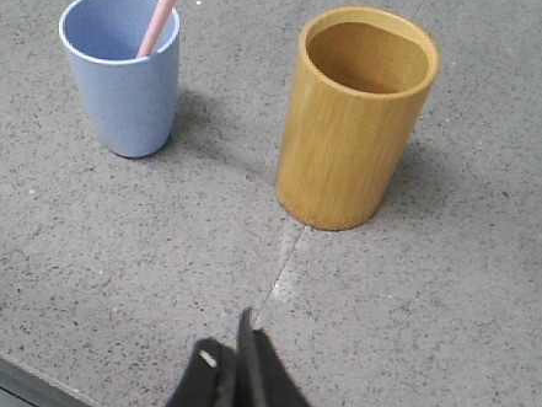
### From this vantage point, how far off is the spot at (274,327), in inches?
The camera sees the spot at (274,327) at a depth of 15.4 inches.

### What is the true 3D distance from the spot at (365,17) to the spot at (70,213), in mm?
distance from the spot at (365,17) to the spot at (70,213) is roughly 240 millimetres

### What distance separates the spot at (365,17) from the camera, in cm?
The spot at (365,17) has a depth from the camera of 38.2 centimetres.

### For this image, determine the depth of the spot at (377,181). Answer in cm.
The spot at (377,181) lies at roughly 40.4 centimetres from the camera.

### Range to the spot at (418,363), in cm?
Looking through the camera, the spot at (418,363) is about 38.6 centimetres away.

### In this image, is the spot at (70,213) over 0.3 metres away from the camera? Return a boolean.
True

